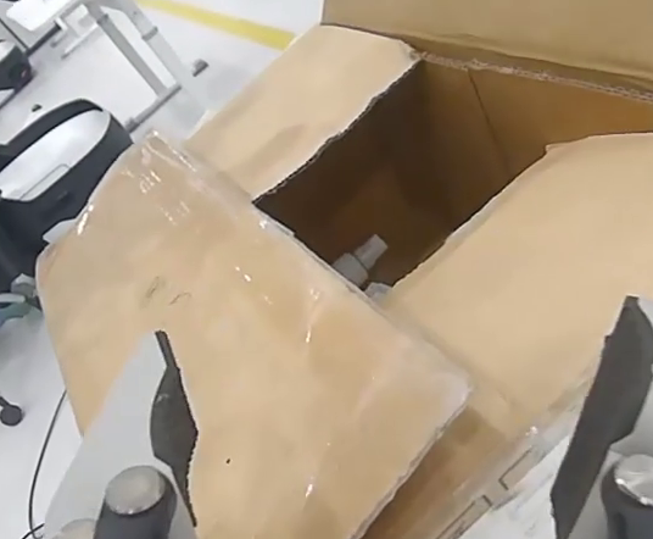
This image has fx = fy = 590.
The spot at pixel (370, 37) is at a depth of 32.7 centimeters.
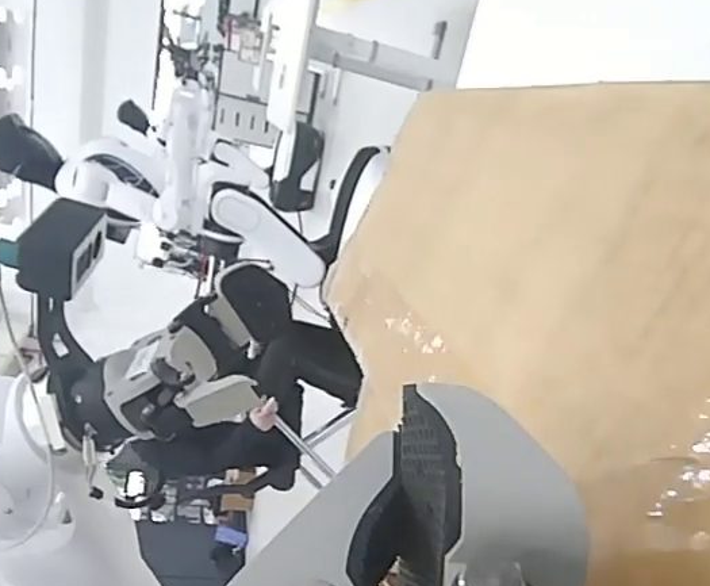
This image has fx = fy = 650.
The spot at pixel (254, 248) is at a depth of 225.1 centimeters.
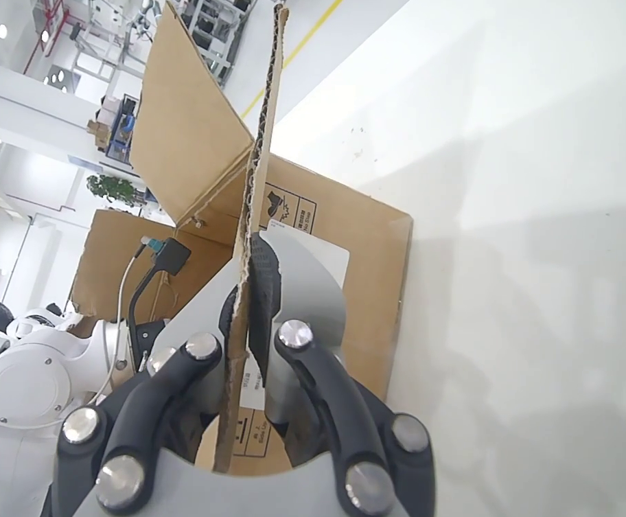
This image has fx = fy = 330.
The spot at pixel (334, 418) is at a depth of 6.9 centimeters.
